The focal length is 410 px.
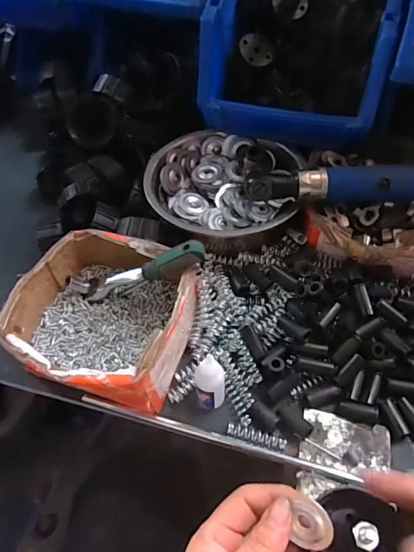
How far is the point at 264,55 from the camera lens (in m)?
0.494

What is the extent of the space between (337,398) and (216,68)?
1.239 ft

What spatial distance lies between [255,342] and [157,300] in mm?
115

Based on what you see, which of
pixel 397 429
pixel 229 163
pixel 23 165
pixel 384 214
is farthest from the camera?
pixel 23 165

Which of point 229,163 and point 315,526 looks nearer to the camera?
point 315,526

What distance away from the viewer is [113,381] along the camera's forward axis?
1.092 feet

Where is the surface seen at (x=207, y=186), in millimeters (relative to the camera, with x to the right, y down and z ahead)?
(1, -109, 504)

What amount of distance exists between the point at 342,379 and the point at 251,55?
378mm

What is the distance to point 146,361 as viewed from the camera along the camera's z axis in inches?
13.14

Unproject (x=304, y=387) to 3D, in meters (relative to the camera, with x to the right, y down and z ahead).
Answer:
(0.091, 0.104, 0.388)

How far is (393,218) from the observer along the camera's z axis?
447mm

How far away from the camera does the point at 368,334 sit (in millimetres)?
407

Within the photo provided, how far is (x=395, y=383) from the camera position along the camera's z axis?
1.248ft

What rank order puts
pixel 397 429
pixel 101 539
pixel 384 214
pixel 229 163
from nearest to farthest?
pixel 397 429 → pixel 101 539 → pixel 384 214 → pixel 229 163

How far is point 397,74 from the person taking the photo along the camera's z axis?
0.395m

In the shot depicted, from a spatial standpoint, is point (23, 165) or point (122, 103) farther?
point (23, 165)

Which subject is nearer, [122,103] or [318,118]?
[318,118]

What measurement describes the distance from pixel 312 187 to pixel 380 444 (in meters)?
0.247

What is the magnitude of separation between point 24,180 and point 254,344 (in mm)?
431

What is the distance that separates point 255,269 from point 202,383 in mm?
150

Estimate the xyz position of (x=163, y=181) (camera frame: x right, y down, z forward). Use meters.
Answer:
(-0.053, -0.115, 0.503)

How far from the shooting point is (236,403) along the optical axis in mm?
381

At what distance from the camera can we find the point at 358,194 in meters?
0.422
